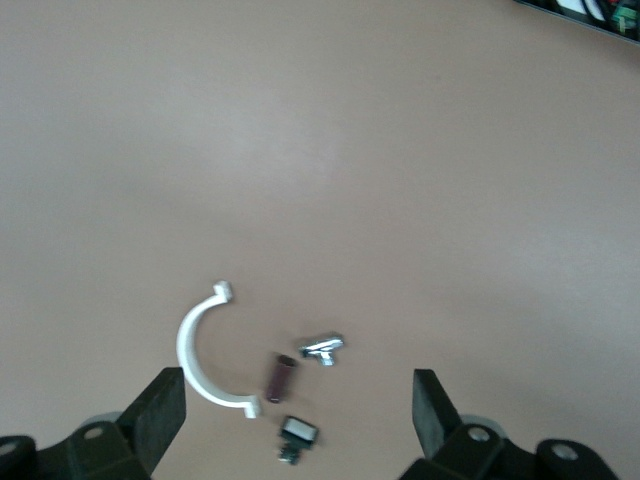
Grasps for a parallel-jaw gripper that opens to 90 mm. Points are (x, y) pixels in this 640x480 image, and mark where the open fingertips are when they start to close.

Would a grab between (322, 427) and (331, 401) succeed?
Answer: No

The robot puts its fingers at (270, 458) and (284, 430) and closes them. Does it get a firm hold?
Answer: No

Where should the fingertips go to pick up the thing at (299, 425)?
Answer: [[291, 447], [308, 410]]

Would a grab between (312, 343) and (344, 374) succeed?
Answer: No

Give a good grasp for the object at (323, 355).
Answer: [[318, 330], [331, 369]]

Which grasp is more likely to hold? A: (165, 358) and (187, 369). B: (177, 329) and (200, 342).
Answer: B

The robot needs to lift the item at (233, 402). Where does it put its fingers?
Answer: [[173, 341], [204, 353]]

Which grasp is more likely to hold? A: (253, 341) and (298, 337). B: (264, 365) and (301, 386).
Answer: B

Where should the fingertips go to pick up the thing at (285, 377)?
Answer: [[267, 370], [296, 382]]

